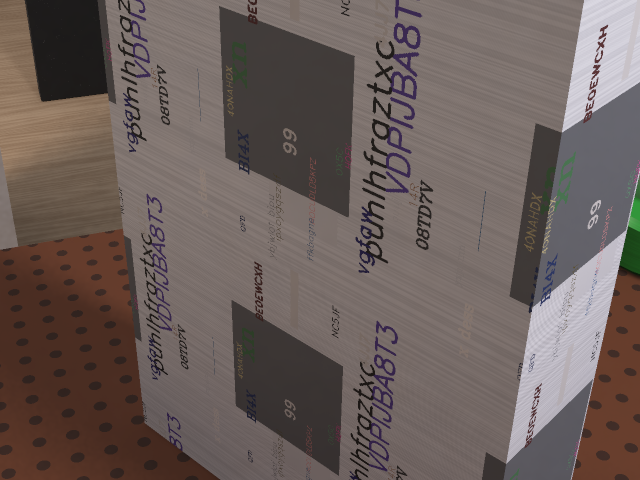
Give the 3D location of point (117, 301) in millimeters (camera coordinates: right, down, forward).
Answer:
(-112, 34, 556)

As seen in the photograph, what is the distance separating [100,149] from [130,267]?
182.2 centimetres

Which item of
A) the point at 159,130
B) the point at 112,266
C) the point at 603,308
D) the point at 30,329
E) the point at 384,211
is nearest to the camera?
the point at 384,211

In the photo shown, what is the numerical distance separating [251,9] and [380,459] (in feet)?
0.534

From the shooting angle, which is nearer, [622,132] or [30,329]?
[622,132]

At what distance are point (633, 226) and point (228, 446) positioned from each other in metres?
0.275

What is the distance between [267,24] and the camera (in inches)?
12.02

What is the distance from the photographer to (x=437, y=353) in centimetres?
31.4

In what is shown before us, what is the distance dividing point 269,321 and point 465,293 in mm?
98

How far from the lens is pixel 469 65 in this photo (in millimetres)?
260

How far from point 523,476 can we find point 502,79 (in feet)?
0.469

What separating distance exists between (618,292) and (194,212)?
0.295m

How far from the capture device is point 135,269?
0.422 metres

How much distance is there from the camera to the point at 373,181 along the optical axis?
302 mm

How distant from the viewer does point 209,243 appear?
1.233ft

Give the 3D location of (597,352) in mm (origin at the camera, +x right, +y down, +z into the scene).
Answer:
(94, 38, 339)

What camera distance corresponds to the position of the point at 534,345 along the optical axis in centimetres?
29.2

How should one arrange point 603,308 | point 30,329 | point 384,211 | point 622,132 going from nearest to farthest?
point 622,132
point 384,211
point 603,308
point 30,329

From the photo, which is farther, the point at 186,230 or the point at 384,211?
the point at 186,230

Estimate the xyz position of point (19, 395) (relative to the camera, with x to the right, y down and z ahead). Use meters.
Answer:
(-0.147, 0.076, 0.492)

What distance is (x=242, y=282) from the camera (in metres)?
0.372

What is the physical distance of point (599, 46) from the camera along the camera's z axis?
246mm
